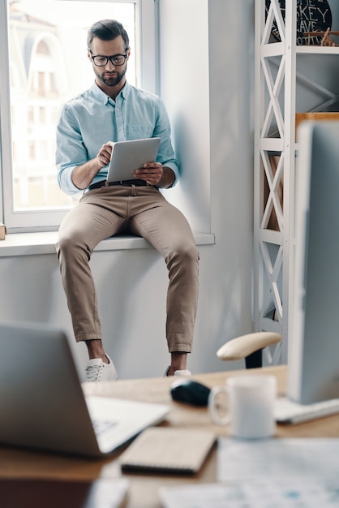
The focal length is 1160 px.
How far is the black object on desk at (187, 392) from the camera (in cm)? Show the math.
Opposite edges: (170, 387), (208, 396)
Physical span ≈ 8.5 cm
Apparent span = √((208 - 170)² + (396 - 387)²) = 39 px
Depth = focal length × physical span / apparent span = 1160 × 8.5 / 39 = 252.8 cm
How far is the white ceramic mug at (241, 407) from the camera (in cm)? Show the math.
Opposite edges: (208, 405), (274, 405)
Physical span ≈ 12.6 cm
Apparent span = 274 - 208 = 66 px
Depth = focal length × physical span / apparent span = 1160 × 12.6 / 66 = 221.5 cm
